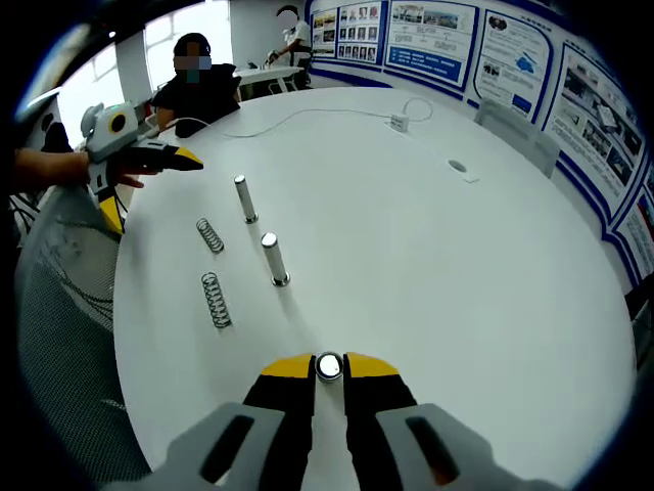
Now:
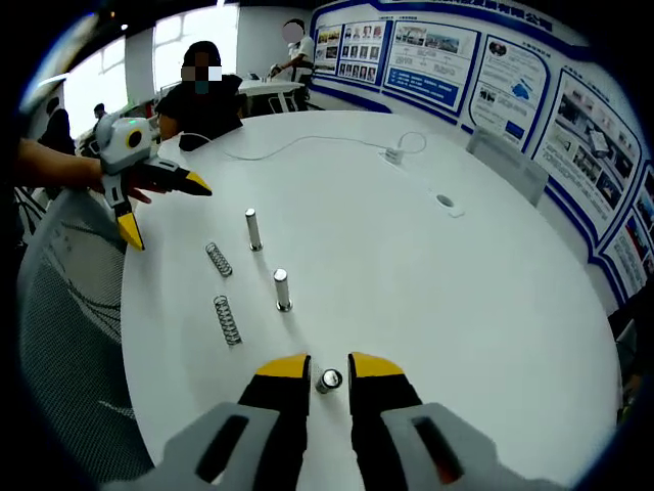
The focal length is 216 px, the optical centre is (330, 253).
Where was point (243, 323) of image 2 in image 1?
[235, 303]
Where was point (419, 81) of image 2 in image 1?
[421, 58]
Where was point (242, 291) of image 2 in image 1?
[234, 267]
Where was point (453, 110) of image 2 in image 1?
[457, 86]
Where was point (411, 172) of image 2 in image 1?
[419, 139]
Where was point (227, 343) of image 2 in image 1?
[215, 326]
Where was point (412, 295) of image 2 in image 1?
[429, 263]
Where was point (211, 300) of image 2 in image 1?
[199, 279]
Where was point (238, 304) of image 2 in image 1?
[230, 281]
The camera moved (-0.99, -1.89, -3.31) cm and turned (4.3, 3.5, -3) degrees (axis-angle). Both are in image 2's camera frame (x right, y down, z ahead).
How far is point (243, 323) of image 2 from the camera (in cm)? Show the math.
Match in image 1: (235, 303)
Lens distortion: too large to triangulate
Depth by eye ~ 20.1 cm
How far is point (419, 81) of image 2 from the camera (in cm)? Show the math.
Match in image 1: (421, 58)
Lens distortion: too large to triangulate
Depth by eye ~ 170.6 cm
